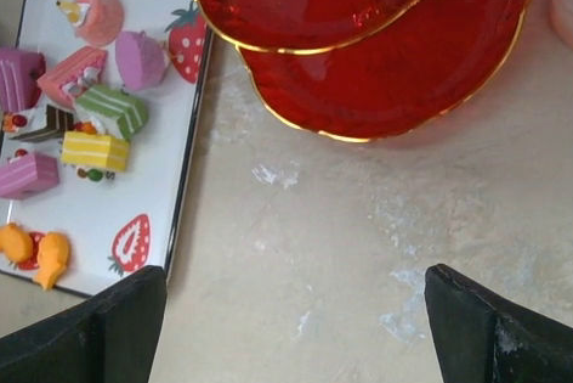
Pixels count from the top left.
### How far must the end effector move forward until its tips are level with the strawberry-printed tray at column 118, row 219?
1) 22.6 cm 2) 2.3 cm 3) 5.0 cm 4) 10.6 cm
1

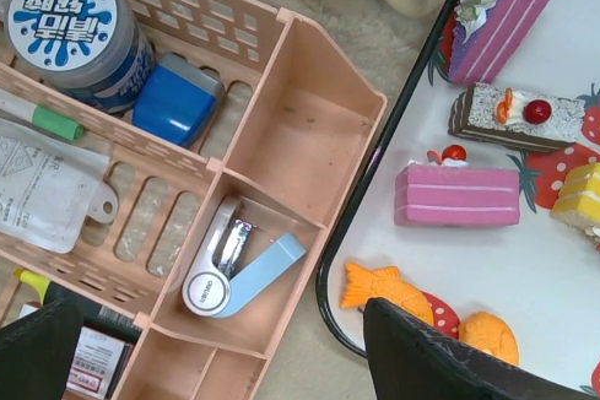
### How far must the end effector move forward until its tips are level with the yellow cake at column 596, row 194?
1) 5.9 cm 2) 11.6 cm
2

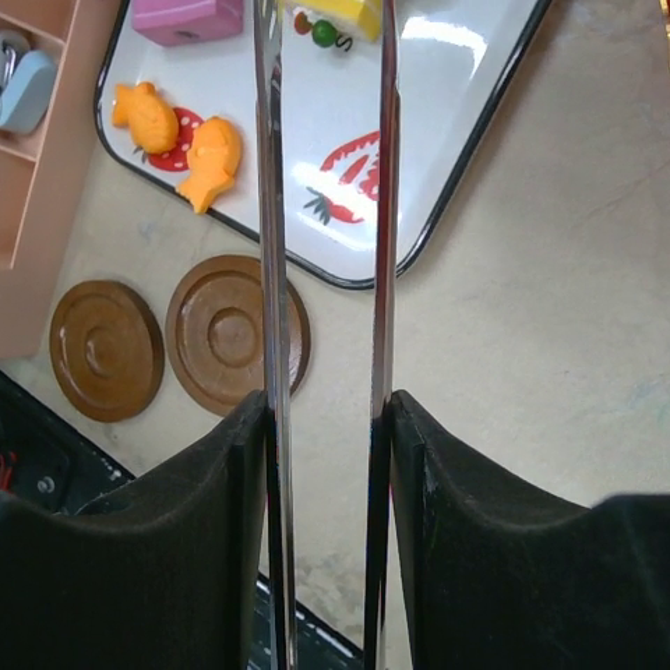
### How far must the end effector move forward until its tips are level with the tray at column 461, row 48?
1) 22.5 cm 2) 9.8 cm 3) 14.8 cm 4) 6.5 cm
1

